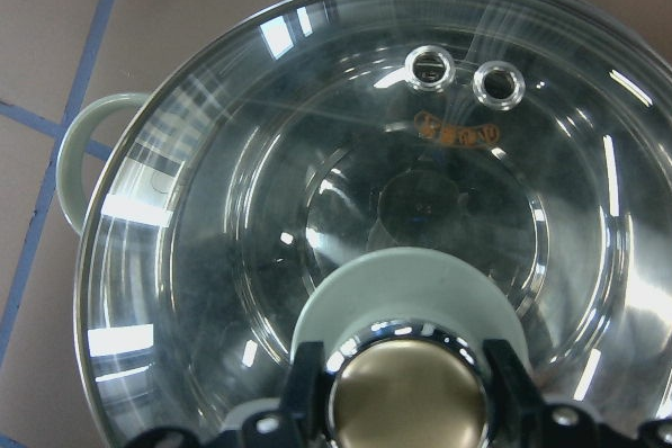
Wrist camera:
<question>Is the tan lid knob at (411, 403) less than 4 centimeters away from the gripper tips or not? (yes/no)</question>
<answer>Yes</answer>
